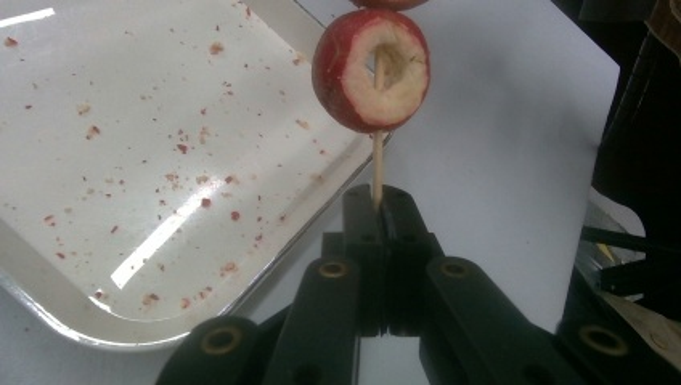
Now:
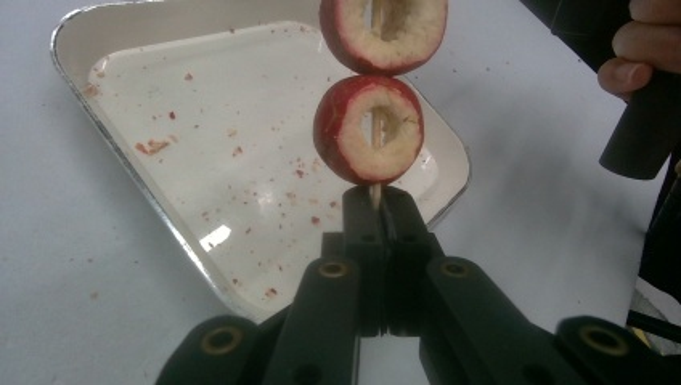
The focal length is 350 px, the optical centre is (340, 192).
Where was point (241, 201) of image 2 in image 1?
[102, 193]
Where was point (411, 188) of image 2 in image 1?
[330, 146]
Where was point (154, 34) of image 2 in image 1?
out of view
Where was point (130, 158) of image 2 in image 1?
out of view
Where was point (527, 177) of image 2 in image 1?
[468, 115]
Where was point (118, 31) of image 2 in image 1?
out of view
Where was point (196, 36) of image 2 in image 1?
out of view
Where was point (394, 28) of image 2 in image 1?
out of view
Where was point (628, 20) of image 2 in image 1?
out of view
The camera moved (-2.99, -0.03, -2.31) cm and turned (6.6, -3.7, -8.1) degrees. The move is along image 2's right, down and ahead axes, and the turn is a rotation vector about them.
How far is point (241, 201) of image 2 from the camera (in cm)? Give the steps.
Same point in image 1: (102, 193)
Lens distortion: small
Corrected for the turn = (102, 193) rotated by (-6.6, 3.7, 8.1) degrees = (133, 202)
Shift in x = 133 - 241 = -108 px
Pixels from centre = 133 - 340 = -207 px
Depth = (focal length * move right - pixels from centre * move ahead) / shift = (350 * (-2.99) - (-207) * (-2.31)) / (-108) = (-1046.5 - 478.17) / (-108) = -1524.67 / (-108) = 14.1 cm
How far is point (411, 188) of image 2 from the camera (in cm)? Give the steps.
Same point in image 1: (330, 146)
Lens distortion: small
Corrected for the turn = (330, 146) rotated by (-6.6, 3.7, 8.1) degrees = (356, 187)
Shift in x = 356 - 411 = -55 px
Pixels from centre = 356 - 340 = 16 px
Depth = (focal length * move right - pixels from centre * move ahead) / shift = (350 * (-2.99) - 16 * (-2.31)) / (-55) = (-1046.5 - (-36.96)) / (-55) = -1009.54 / (-55) = 18.4 cm
